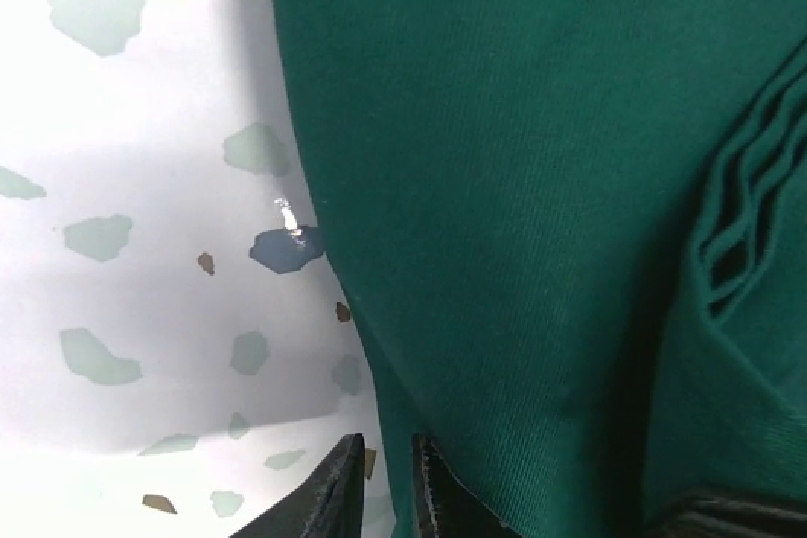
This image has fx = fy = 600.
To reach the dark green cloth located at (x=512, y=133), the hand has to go right.
